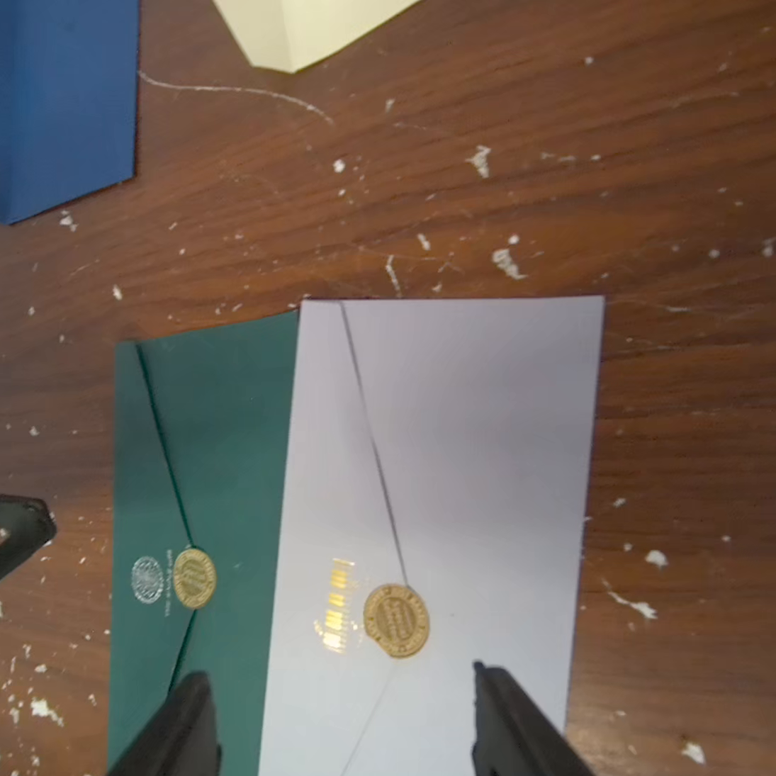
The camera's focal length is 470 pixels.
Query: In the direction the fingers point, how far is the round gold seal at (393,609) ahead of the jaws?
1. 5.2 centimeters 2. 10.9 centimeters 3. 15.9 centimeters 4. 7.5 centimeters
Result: 4
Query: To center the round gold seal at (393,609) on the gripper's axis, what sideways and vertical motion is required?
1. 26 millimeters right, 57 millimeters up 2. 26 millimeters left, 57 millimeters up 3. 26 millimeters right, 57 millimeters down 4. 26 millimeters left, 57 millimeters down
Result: 3
